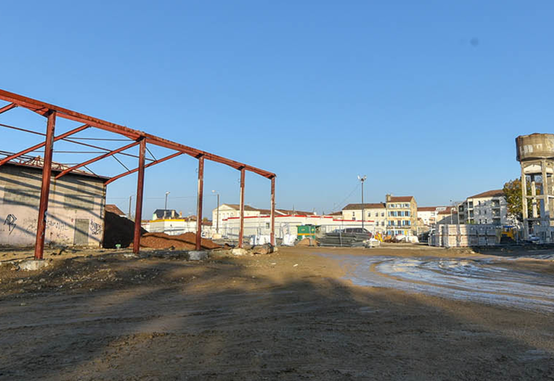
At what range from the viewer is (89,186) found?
32859 millimetres

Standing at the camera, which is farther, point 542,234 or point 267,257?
point 542,234

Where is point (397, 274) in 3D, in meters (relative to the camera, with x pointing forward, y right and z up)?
(17.53, 4.80, -3.35)

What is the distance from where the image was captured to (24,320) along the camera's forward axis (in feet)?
27.0

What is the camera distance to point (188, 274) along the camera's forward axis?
52.0 ft

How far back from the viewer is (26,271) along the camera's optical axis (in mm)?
14016

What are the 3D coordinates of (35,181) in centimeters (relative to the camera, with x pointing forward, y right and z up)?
(2953, -1509, 64)

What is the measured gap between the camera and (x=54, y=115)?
52.9ft

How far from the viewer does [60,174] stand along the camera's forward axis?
28154 millimetres

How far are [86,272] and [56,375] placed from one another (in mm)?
10162

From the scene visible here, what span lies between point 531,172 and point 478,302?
53239mm

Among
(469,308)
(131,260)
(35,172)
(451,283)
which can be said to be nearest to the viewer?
(469,308)

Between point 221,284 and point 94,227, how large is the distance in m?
22.2

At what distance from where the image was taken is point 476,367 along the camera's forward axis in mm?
5238

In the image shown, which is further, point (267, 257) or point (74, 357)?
point (267, 257)

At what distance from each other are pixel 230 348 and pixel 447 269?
1677 centimetres

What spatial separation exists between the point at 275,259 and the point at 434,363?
1909cm

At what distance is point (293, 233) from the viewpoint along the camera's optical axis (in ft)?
211

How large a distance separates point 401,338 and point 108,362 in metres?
4.01

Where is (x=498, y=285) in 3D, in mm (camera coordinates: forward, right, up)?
(13766, 7045, -3036)

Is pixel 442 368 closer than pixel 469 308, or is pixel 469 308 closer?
pixel 442 368

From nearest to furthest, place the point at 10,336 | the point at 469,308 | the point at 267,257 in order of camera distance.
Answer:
1. the point at 10,336
2. the point at 469,308
3. the point at 267,257

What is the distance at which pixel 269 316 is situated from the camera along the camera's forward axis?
28.3 feet
